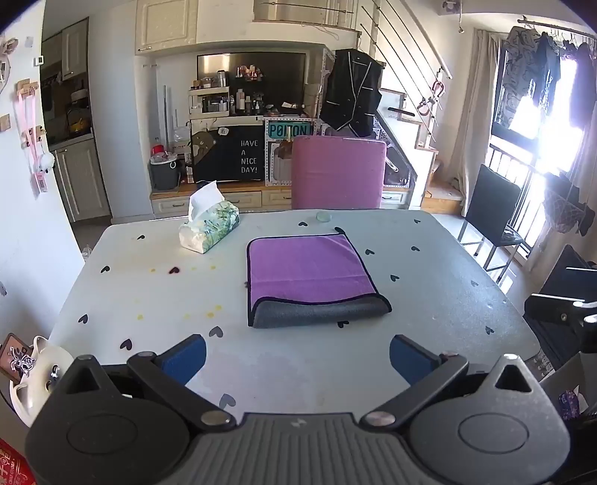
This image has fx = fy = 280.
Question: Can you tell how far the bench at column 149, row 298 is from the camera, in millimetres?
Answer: 572 millimetres

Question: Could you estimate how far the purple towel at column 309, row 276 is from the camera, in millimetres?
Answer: 661 millimetres

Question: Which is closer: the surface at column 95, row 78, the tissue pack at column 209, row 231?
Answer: The tissue pack at column 209, row 231

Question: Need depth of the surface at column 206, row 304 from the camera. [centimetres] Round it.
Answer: 57 centimetres

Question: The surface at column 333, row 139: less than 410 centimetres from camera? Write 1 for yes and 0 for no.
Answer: 1

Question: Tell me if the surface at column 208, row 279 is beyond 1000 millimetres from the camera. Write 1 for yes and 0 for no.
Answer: 0

